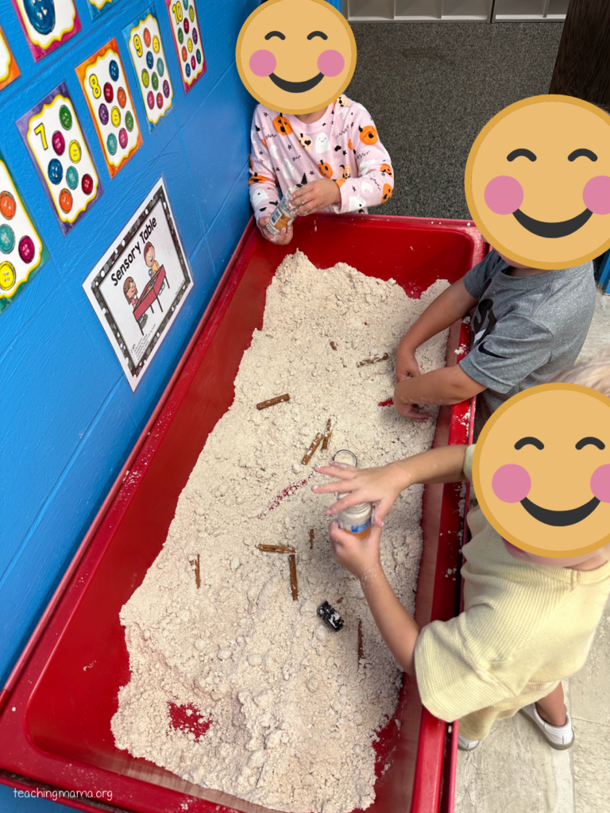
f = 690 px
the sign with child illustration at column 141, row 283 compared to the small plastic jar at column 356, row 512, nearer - The small plastic jar.
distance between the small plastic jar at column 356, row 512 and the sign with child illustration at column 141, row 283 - 17.2 inches.
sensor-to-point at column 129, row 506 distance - 35.6 inches.
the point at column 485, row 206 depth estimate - 35.1 inches.
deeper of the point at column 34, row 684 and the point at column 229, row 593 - The point at column 229, row 593.
